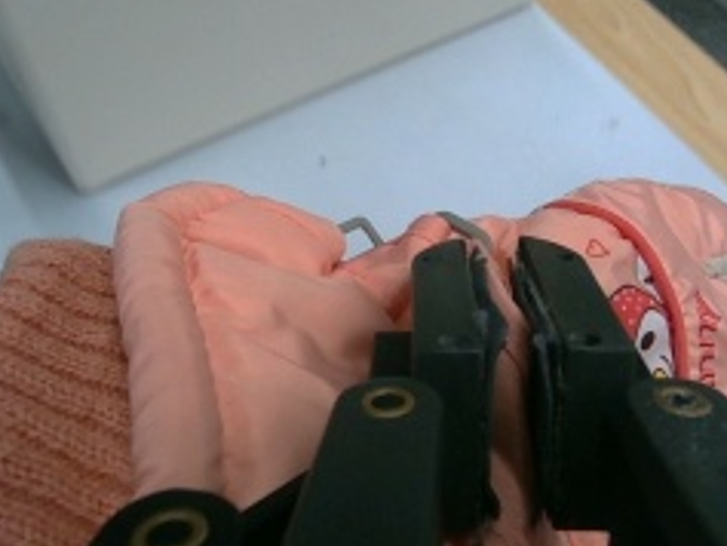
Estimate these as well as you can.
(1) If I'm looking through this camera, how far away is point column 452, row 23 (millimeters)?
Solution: 370 millimeters
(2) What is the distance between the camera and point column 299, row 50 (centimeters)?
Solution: 31.7 centimeters
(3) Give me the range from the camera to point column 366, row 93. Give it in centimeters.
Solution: 35.0 centimeters
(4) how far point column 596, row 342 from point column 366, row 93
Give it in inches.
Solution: 11.5 inches
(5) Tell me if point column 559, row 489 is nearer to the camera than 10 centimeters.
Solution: yes
